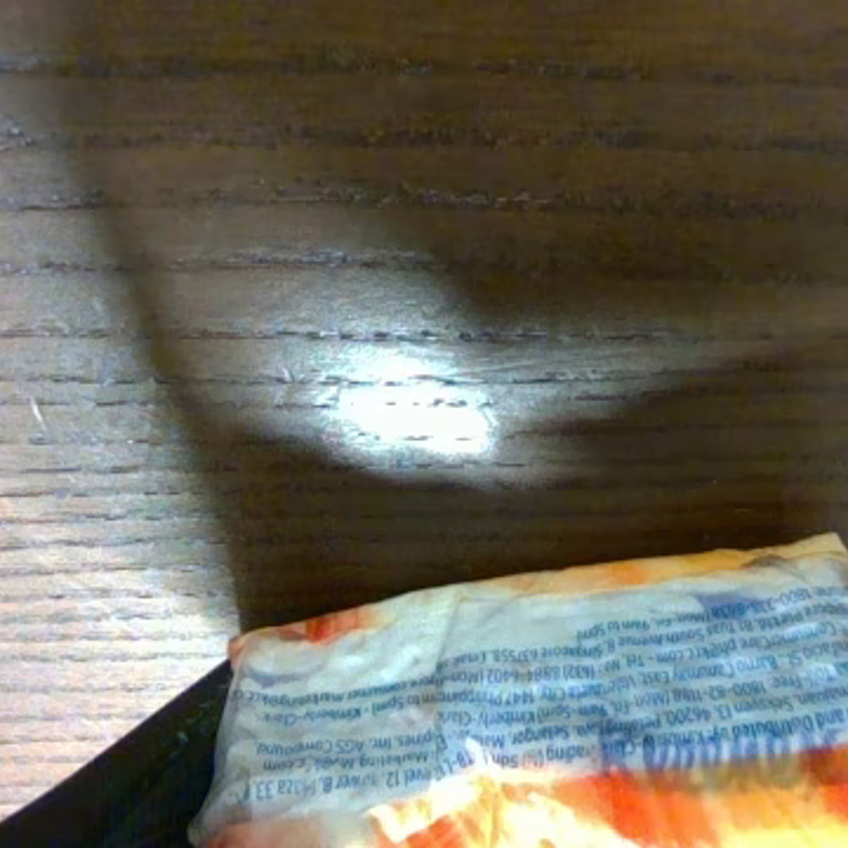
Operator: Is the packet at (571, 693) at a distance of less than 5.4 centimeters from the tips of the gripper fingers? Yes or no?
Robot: yes
